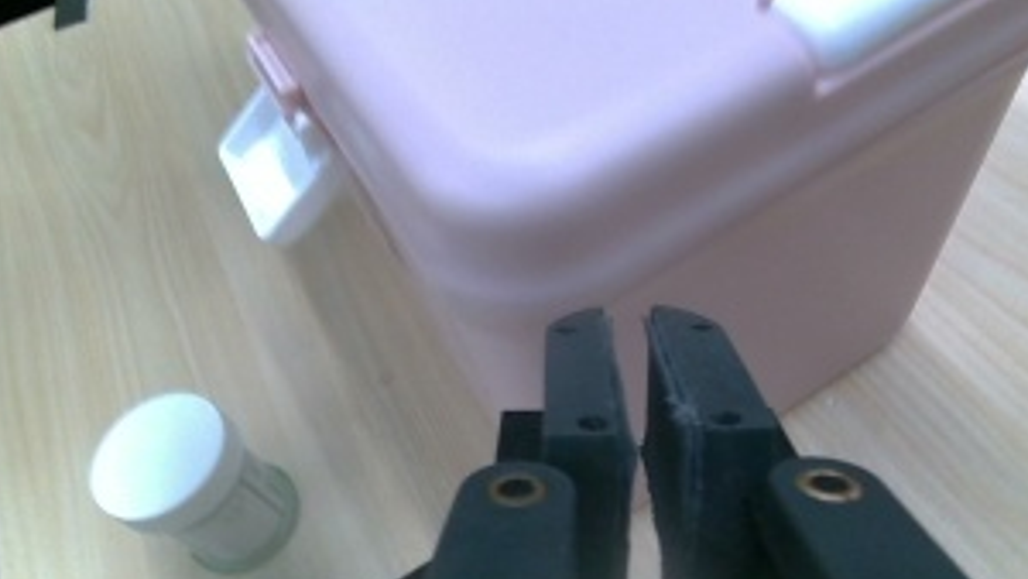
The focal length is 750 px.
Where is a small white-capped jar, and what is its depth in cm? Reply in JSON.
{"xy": [179, 481], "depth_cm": 21.0}
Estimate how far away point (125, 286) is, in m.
0.33
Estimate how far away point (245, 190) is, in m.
0.20
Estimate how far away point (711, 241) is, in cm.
14.6
